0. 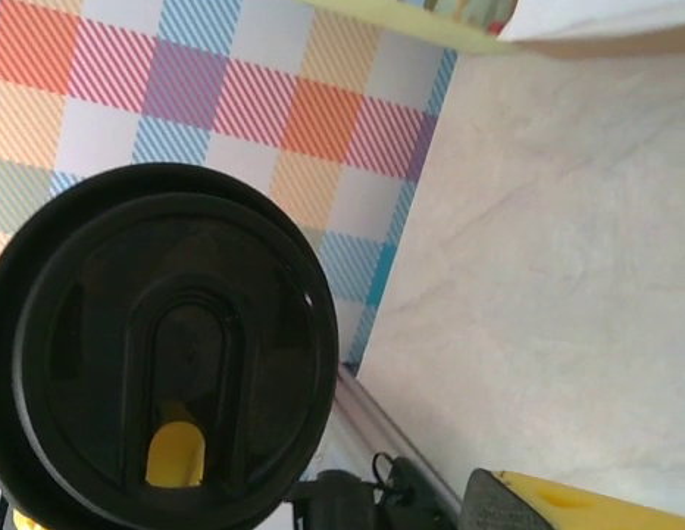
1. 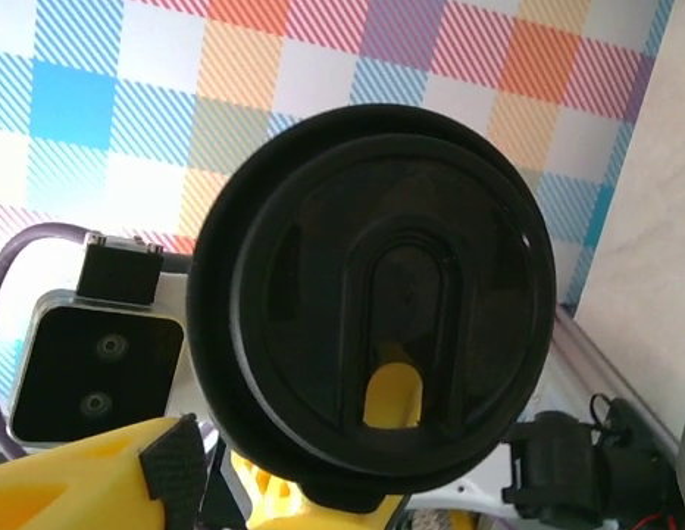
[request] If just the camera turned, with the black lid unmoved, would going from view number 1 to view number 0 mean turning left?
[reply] no
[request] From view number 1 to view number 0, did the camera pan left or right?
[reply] right
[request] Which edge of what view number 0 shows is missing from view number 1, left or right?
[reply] right
